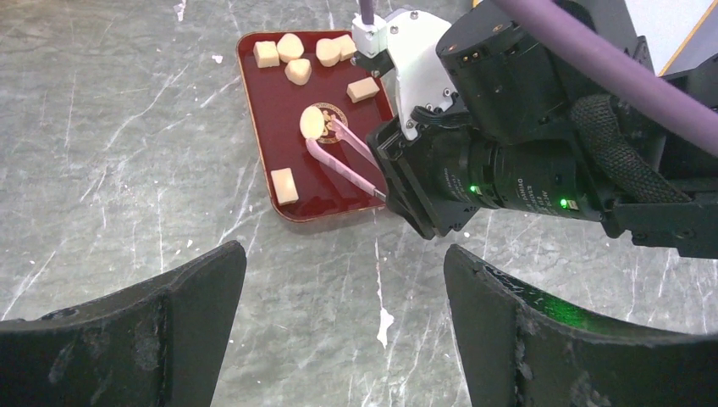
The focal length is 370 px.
Estimate how far from the lens pixel (54, 189) is.
a) 16.7cm b) 8.3cm c) 33.6cm d) 4.1cm

c

Estimate how far from the lens pixel (113, 277) is.
a) 17.1cm b) 32.7cm c) 62.6cm d) 119.8cm

b

Estimate how far from the lens pixel (256, 28) is.
a) 45.8cm b) 24.2cm

a

Estimate how far from the lens pixel (74, 39) is.
a) 38.7cm b) 74.2cm

a

Estimate how far from the lens pixel (399, 316) is.
a) 16.6cm b) 25.3cm c) 38.8cm d) 10.8cm

c

Estimate how far from the lens pixel (640, 186) is.
a) 14.7cm b) 22.1cm

a

How far is pixel (455, 58) from where the picture was taken?
a) 10.6cm b) 15.9cm c) 23.8cm

b

If I drew a straight line from pixel (455, 58) to pixel (74, 39), how long would it be?
a) 43.0cm b) 26.7cm

a

